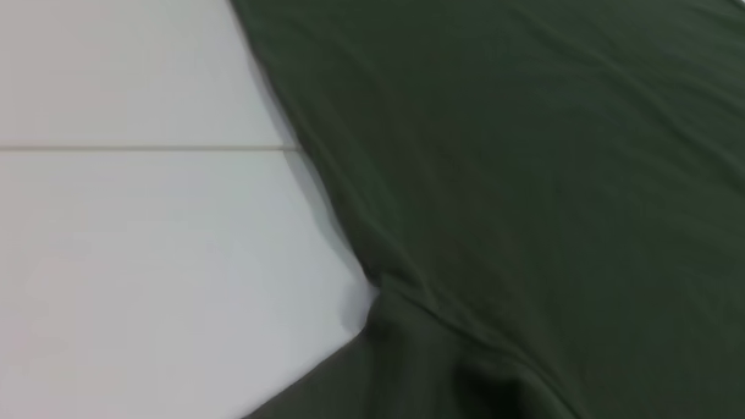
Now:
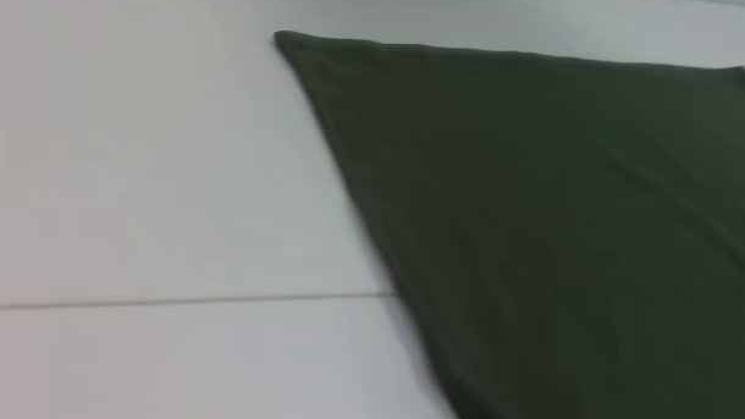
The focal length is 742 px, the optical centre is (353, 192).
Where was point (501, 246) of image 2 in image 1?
[416, 104]
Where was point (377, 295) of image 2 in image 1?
[280, 148]
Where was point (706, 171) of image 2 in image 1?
[635, 42]
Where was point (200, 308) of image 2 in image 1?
[69, 155]
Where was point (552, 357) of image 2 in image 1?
[465, 208]
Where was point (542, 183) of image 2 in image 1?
[465, 48]
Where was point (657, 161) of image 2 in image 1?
[586, 32]
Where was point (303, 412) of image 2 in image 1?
[183, 258]
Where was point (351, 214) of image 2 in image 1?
[253, 70]
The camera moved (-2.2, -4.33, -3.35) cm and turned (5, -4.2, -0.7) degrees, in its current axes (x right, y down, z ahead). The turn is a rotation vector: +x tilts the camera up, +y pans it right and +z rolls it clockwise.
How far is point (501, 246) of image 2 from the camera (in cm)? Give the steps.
Same point in image 1: (416, 104)
Lens distortion: small
With the camera's turn undone = (416, 104) rotated by (-5, 4.2, 0.7) degrees = (471, 170)
Parallax in y = 170 − 246 = -76 px
Pixels from centre = 170 − 192 = -22 px
Depth = (focal length × move down − pixels from centre × move ahead) ÷ parallax = (742 × (-4.33) − (-22) × (-3.35)) ÷ (-76) = (-3212.86 − 73.7) ÷ (-76) = -3286.56 ÷ (-76) = 43.2 cm
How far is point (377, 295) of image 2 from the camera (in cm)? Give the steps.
Same point in image 1: (280, 148)
Lens distortion: small
With the camera's turn undone = (280, 148) rotated by (-5, 4.2, 0.7) degrees = (335, 212)
Parallax in y = 212 − 295 = -83 px
Pixels from centre = 212 − 192 = 20 px
Depth = (focal length × move down − pixels from centre × move ahead) ÷ parallax = (742 × (-4.33) − 20 × (-3.35)) ÷ (-83) = (-3212.86 − (-67)) ÷ (-83) = -3145.86 ÷ (-83) = 37.9 cm
